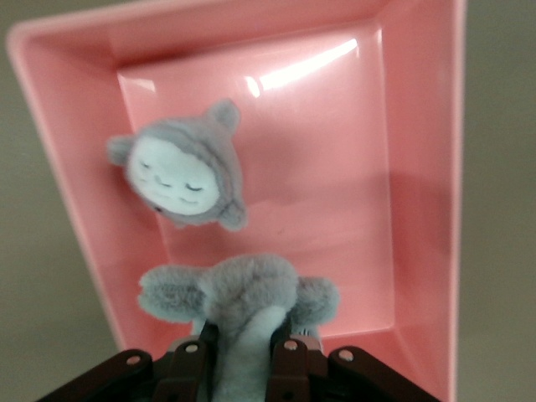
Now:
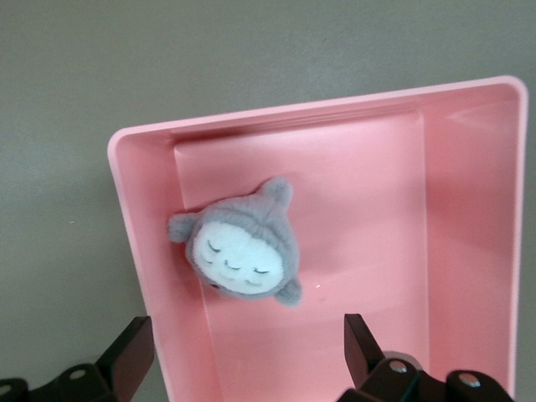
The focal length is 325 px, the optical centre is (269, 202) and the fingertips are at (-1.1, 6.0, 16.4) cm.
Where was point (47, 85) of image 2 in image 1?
out of view
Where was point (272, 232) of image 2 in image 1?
[205, 147]
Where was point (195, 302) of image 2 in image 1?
[150, 234]
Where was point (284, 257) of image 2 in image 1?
[217, 173]
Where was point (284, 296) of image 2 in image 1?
[226, 218]
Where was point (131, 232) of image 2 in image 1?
[52, 148]
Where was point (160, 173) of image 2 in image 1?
[97, 95]
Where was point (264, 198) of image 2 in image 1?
[203, 116]
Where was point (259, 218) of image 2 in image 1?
[192, 133]
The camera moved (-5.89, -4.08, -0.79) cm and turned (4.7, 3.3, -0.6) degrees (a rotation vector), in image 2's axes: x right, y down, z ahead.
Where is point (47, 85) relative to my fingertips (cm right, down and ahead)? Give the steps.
Match in image 1: out of view, so can't triangulate
Estimated depth ≈ 26.3 cm
Right of the camera ≈ -18.2 cm
Down from the camera ≈ -9.6 cm
From the fingertips = (right, down, depth) - fingertips = (-18.2, -9.6, 26.3) - (-1.1, 6.0, 16.4) = (-17.1, -15.6, 9.9) cm
If I closed now, would that point be between the fingertips? no
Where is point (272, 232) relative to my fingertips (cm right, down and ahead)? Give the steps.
Match in image 1: (205, 147)
Lens distortion: small
Without the rotation = (205, 147) rotated by (-4.7, -3.3, 0.6) degrees = (187, 173)
Shift in x = 187 - 272 = -85 px
Pixels from centre = 187 - 269 = -82 px
Depth = (focal length * move right - pixels from centre * move ahead) / shift = (325 * (-5.89) - (-82) * (-0.79)) / (-85) = (-1914.25 - 64.78) / (-85) = -1979.03 / (-85) = 23.3 cm
Right of the camera = (x - centre x) * depth / focal length = (272 - 269) * 23.3 / 325 = 0.2 cm
Down from the camera = (y - centre y) * depth / focal length = (232 - 202) * 23.3 / 325 = 2.2 cm
From the fingertips = (right, down, depth) - fingertips = (0.2, 2.2, 23.3) - (-1.1, 6.0, 16.4) = (1.3, -3.8, 6.9) cm
If I closed now, would that point be between the fingertips? no
